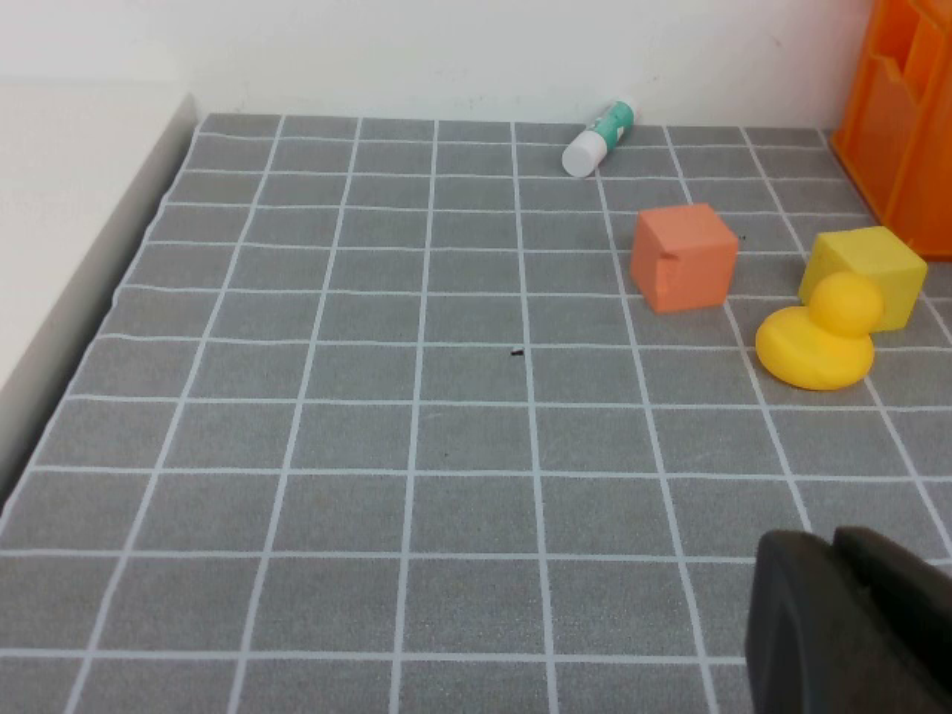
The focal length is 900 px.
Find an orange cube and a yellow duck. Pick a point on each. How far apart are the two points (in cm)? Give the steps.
Orange cube: at (686, 249), depth ≈ 40.7 cm
Yellow duck: at (814, 345), depth ≈ 38.2 cm
Difference across the image ≈ 6.5 cm
Depth difference = 40.7 - 38.2 = 2.5 cm
Distance = sqrt(difference across the image^2 + depth difference^2) = sqrt(6.5^2 + 2.5^2) = 7.0 cm
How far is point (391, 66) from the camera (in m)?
0.563
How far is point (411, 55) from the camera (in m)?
0.558
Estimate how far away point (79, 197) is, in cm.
47.0
